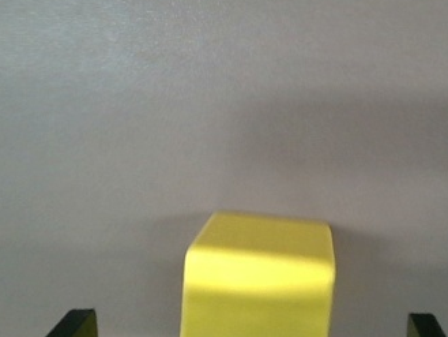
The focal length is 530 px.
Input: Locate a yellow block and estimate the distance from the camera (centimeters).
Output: column 258, row 307, 16.9 cm
